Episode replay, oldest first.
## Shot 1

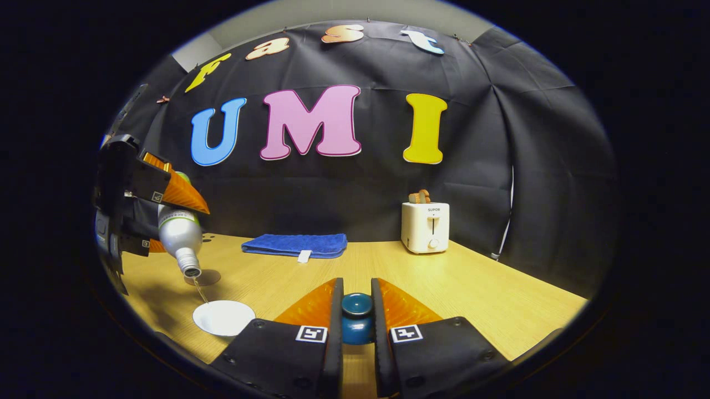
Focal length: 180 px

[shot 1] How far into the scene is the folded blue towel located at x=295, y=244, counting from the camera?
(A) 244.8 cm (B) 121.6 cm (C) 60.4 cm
(C) 60.4 cm
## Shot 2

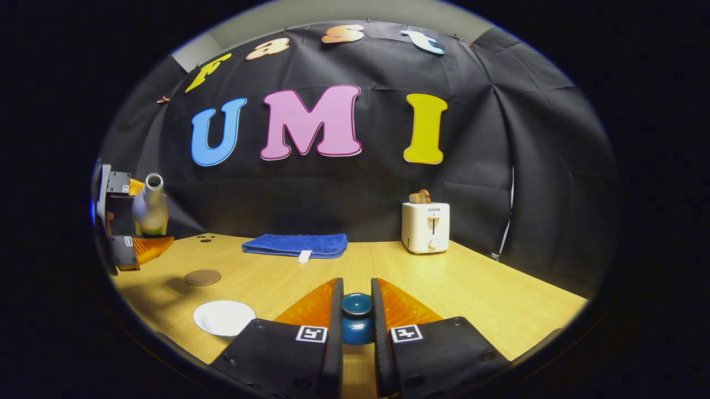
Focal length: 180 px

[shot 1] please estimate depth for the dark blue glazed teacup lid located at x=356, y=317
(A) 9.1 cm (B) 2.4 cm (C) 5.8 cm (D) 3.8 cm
(A) 9.1 cm
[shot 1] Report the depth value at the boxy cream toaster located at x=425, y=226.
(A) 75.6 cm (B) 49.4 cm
(B) 49.4 cm
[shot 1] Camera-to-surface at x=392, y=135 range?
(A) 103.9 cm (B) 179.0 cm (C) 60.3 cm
(C) 60.3 cm
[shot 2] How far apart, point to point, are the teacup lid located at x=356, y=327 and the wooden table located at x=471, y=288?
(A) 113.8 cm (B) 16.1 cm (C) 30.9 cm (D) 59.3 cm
(C) 30.9 cm
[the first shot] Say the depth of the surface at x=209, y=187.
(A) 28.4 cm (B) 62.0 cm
(B) 62.0 cm
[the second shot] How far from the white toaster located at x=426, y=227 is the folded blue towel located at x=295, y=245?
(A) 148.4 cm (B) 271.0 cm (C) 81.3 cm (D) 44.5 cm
(D) 44.5 cm
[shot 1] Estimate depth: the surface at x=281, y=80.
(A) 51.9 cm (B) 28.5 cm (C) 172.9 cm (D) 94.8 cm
(A) 51.9 cm
